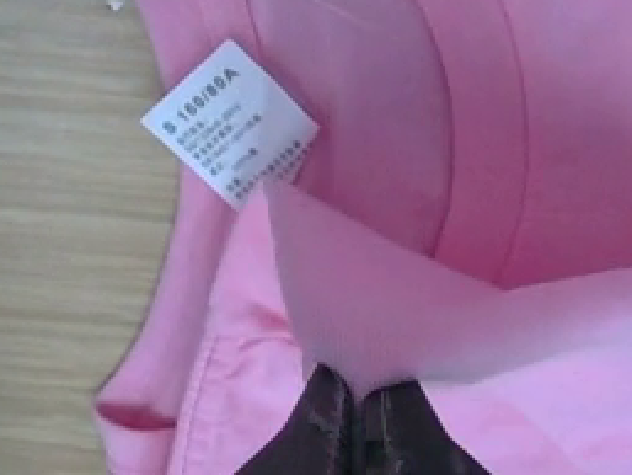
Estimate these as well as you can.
Guess how far the ribbed collar near (x=446, y=25) is from the lens. Answer in a sentence.
Along the camera's viewing axis, the ribbed collar near (x=446, y=25) is 22.1 cm out.
How far back from the lens is the point at (x=205, y=146)? Answer in a sentence.
The distance from the camera to the point at (x=205, y=146) is 23.5 cm.
Which lies at a shorter distance from the camera: the white size label near (x=229, y=124) or the point at (x=613, y=451)? Answer in a sentence.
Of the white size label near (x=229, y=124) and the point at (x=613, y=451), the shallower in depth is the white size label near (x=229, y=124).
